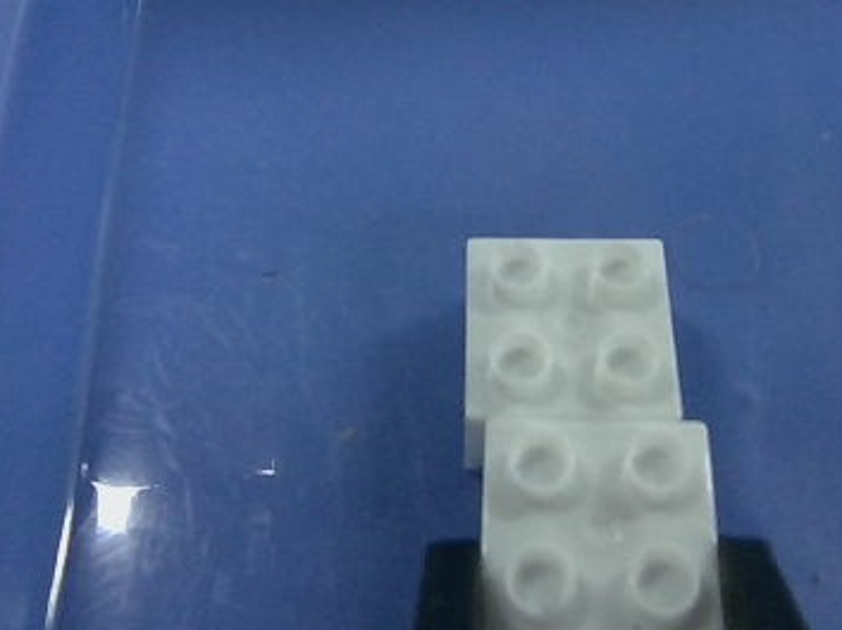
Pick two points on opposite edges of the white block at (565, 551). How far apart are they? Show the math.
True size ≈ 3.1 cm
Opposite edges: (483, 551), (714, 551)
Size in the image = 714 - 483 = 231 px
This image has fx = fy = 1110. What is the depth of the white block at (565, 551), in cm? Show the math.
Distance from the camera = focal length × true size / size in the image = 1110 × 3.1 / 231 = 14.9 cm
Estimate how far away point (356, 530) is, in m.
0.171
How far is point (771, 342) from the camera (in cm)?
19.3
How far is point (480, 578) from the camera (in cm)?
14.7
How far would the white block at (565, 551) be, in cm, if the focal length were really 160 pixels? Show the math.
Distance from the camera = focal length × true size / size in the image = 160 × 3.1 / 231 = 2.1 cm
